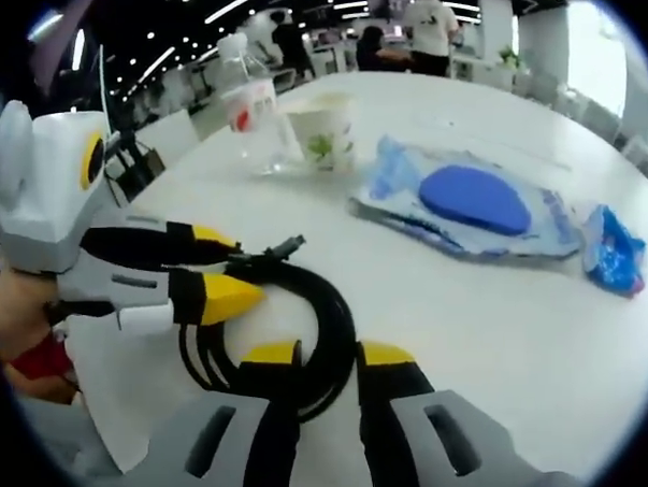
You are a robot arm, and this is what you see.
<question>Work out whether the surface at column 196, row 92 or the surface at column 516, row 319 is the more distant one.</question>
<answer>The surface at column 196, row 92, I'd say.</answer>
<question>What depth does the camera see the surface at column 316, row 60 at in m?</question>
<answer>Looks like 2.606 m.</answer>
<question>between the surface at column 504, row 271 and the surface at column 479, row 383 which is further from camera</question>
<answer>The surface at column 504, row 271, it's more distant.</answer>
<question>What's the depth of the surface at column 196, row 185 in this frame in m?</question>
<answer>Its depth is about 0.296 m.</answer>
<question>Between the surface at column 316, row 60 and the surface at column 479, row 383, how far is it in m?</question>
<answer>Around 3.781 m.</answer>
